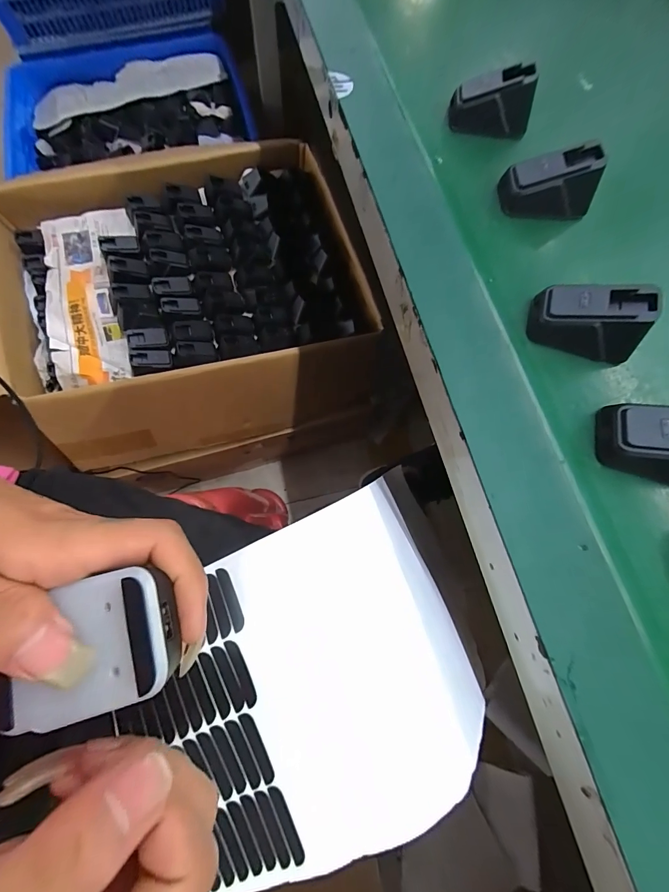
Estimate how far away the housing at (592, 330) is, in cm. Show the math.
Opposite edges: (527, 315), (656, 320)
Physical size ≈ 8.7 cm
Size in pixels = sqrt((656 - 527)^2 + (320 - 315)^2) = 129 px
Focal length ≈ 370 px
Distance = focal length * physical size / size in pixels = 370 * 8.7 / 129 = 25.0 cm
